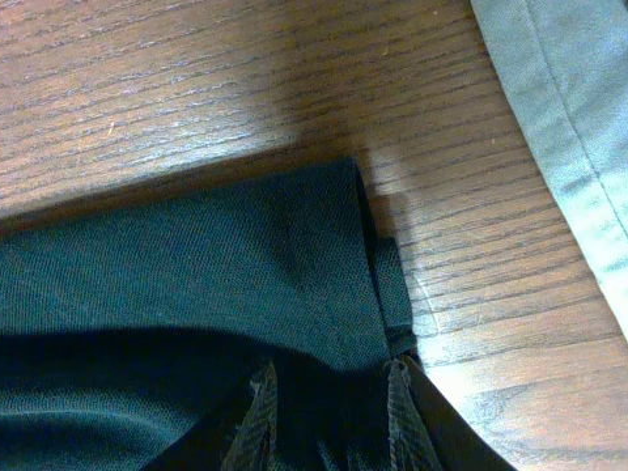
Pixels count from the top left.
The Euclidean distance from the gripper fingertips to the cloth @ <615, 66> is 10.8 centimeters.
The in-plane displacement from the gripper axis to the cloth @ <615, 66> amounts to 7.3 centimeters to the right and 6.5 centimeters up.
